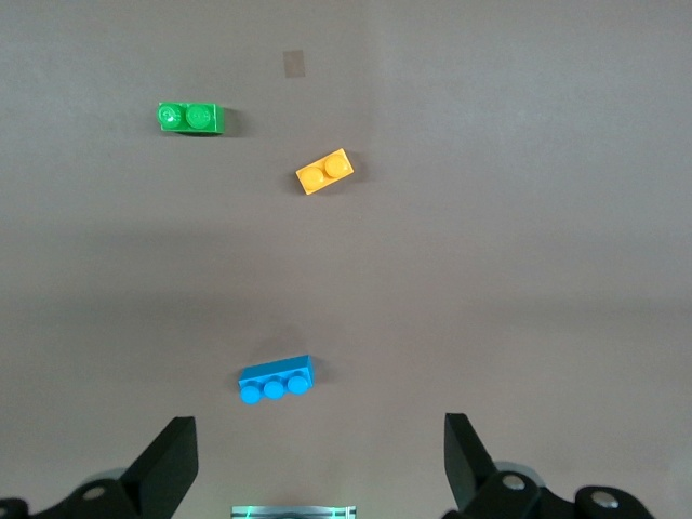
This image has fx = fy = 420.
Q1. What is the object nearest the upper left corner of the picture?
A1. A green toy brick

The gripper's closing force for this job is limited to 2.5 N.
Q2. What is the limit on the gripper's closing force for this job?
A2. 2.5 N

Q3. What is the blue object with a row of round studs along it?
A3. A toy brick

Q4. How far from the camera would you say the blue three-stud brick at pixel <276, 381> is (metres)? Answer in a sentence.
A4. The blue three-stud brick at pixel <276, 381> lies at roughly 0.545 m from the camera.

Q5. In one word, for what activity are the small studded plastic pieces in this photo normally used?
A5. Building

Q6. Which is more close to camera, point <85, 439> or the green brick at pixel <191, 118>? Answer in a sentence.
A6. Between point <85, 439> and the green brick at pixel <191, 118>, the one that comes first in depth is the green brick at pixel <191, 118>.

